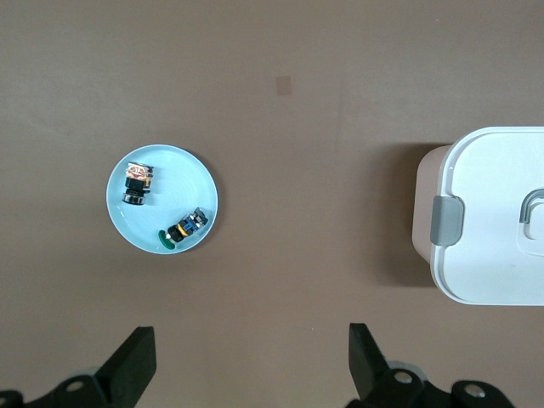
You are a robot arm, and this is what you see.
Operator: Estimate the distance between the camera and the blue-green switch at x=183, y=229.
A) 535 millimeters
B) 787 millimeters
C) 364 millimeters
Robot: A
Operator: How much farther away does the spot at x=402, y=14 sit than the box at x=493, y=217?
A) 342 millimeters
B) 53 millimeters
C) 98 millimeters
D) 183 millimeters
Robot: C
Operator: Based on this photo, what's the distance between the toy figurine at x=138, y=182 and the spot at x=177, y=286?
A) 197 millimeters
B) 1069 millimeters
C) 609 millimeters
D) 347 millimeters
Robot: A
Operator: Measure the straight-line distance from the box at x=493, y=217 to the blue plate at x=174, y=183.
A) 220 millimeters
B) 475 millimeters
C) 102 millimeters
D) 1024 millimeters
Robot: B
